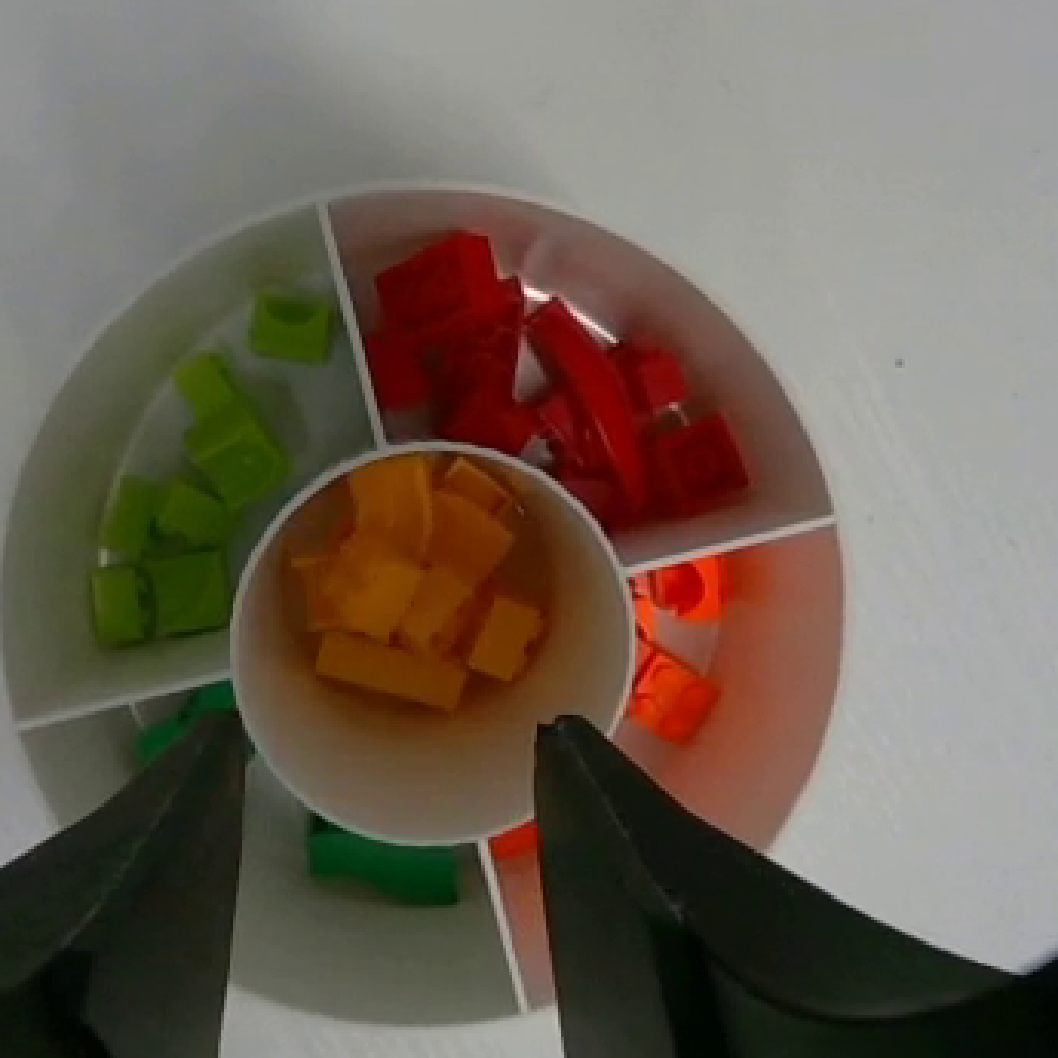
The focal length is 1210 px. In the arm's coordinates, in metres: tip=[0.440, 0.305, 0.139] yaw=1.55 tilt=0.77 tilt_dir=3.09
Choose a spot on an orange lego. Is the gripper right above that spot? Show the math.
Orange lego: at (351, 660)
Going straight down, the gripper lands at: (379, 625)
Gap right in the image: about -0.006 m
Gap up in the image: about -0.008 m
Image right, in the arm's axes = (cos(yaw), sin(yaw)) = (cos(1.55), sin(1.55)) = (0.021, 1.000)
Image up, in the arm's axes = (-sin(yaw), cos(yaw)) = (-1.000, 0.021)
Move = gap right * image right + gap up * image up = -0.006 * (0.021, 1.000) + (-0.008) * (-1.000, 0.021) = (0.008, -0.006) m
New position = tip + move = (0.440, 0.305) + (0.008, -0.006) = (0.448, 0.299) m
Distance to move = sqrt(0.008^2 + (-0.006)^2) = 0.010 m
Lined up (within 0.02 m)? 0.010 < 0.02, so yes
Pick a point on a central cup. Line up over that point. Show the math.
Central cup: at (400, 774)
Going straight down, the gripper lands at: (379, 625)
Gap right in the image: about 0.003 m
Gap up in the image: about -0.020 m
Image right, in the arm's axes = (cos(yaw), sin(yaw)) = (cos(1.55), sin(1.55)) = (0.021, 1.000)
Image up, in the arm's axes = (-sin(yaw), cos(yaw)) = (-1.000, 0.021)
Move = gap right * image right + gap up * image up = 0.003 * (0.021, 1.000) + (-0.020) * (-1.000, 0.021) = (0.020, 0.003) m
New position = tip + move = (0.440, 0.305) + (0.020, 0.003) = (0.460, 0.308) m
Distance to move = sqrt(0.020^2 + 0.003^2) = 0.02022 m
Already lined up (within 0.02 m)? 0.02022 >= 0.02, so no
